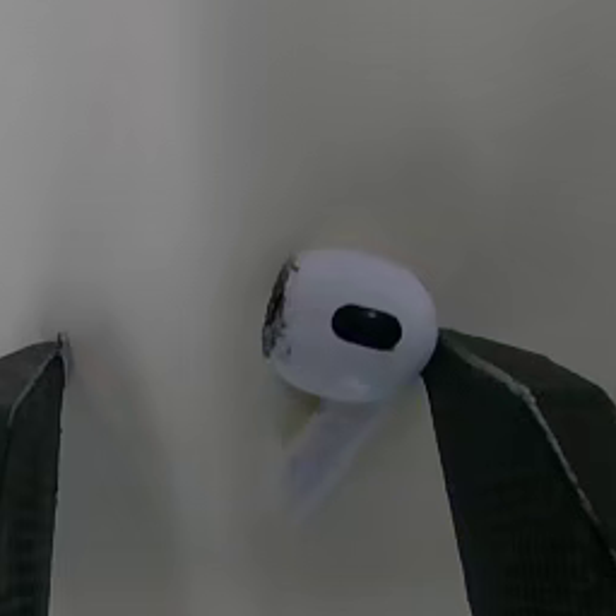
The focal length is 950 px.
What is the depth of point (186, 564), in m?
0.107
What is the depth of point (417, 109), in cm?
9.2
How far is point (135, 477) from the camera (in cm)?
10.5
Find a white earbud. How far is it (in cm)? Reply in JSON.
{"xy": [350, 328], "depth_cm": 8.9}
